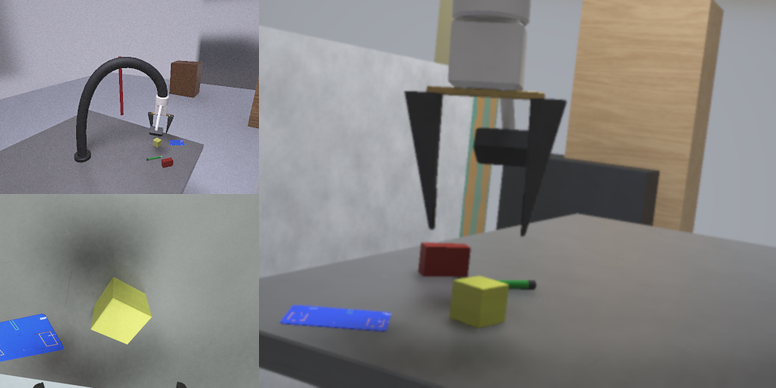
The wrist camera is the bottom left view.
| gripper tip distance to the card | 134 mm |
